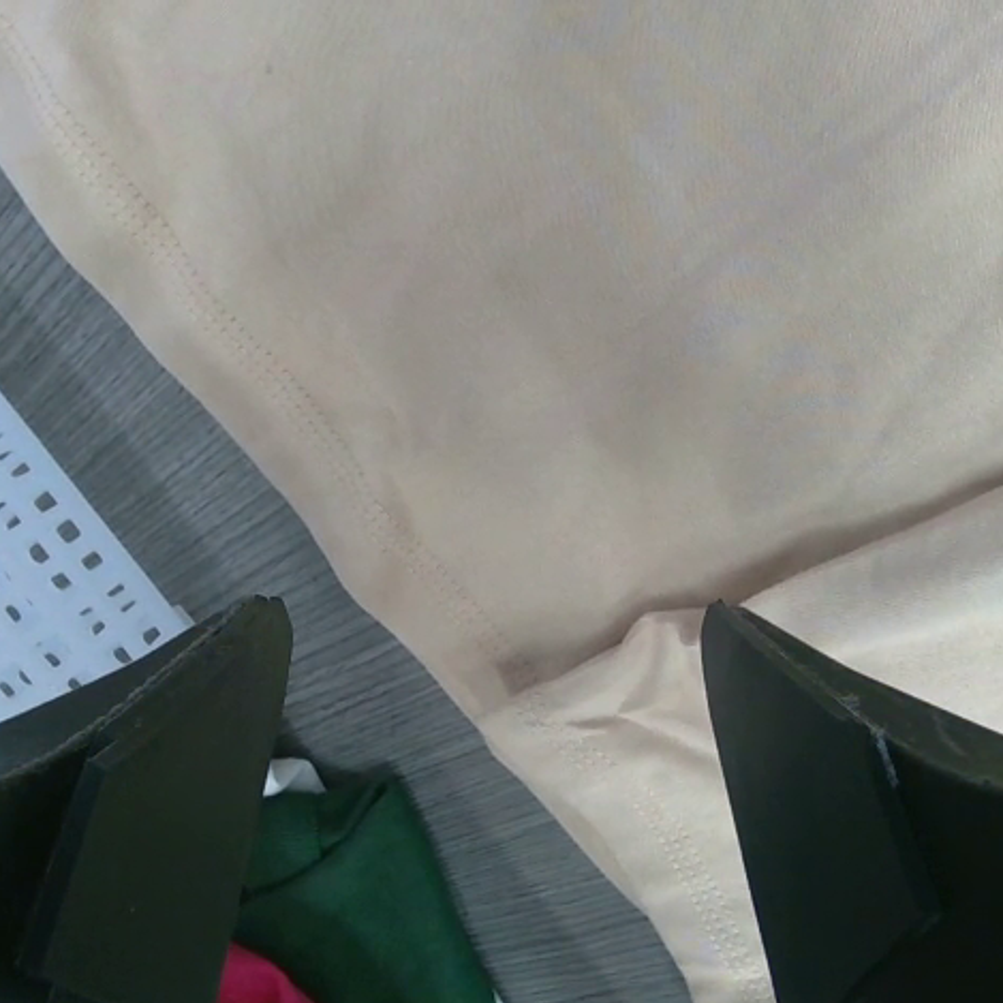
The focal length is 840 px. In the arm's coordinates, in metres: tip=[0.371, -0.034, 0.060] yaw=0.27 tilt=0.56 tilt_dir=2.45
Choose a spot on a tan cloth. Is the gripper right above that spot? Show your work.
Tan cloth: at (608, 315)
Spot straight below the gripper: (565, 519)
Gap right in the picture ≈ 0.009 m
Gap up in the picture ≈ 0.046 m
Picture right, in the arm's axes = (cos(yaw), sin(yaw)) = (cos(0.27), sin(0.27)) = (0.964, 0.267)
Picture up, in the arm's axes = (-sin(yaw), cos(yaw)) = (-0.267, 0.964)
Move = gap right * picture right + gap up * picture up = 0.009 * (0.964, 0.267) + 0.046 * (-0.267, 0.964) = (-0.004, 0.047) m
Goal = tip + move = (0.371, -0.034) + (-0.004, 0.047) = (0.367, 0.013) m
Length of the move = sqrt((-0.004)^2 + 0.047^2) = 0.047 m
Lined up (within 0.02 m)? 0.047 >= 0.02, so no
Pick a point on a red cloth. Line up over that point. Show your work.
Red cloth: at (257, 995)
Spot straight below the gripper: (565, 519)
Gap right in the picture ≈ -0.069 m
Gap up in the picture ≈ -0.132 m
Picture right, in the arm's axes = (cos(yaw), sin(yaw)) = (cos(0.27), sin(0.27)) = (0.964, 0.267)
Picture up, in the arm's axes = (-sin(yaw), cos(yaw)) = (-0.267, 0.964)
Move = gap right * picture right + gap up * picture up = -0.069 * (0.964, 0.267) + (-0.132) * (-0.267, 0.964) = (-0.031, -0.146) m
Goal = tip + move = (0.371, -0.034) + (-0.031, -0.146) = (0.340, -0.180) m
Length of the move = sqrt((-0.031)^2 + (-0.146)^2) = 0.149 m
Lined up before the move (within 0.02 m)? 0.149 >= 0.02, so no
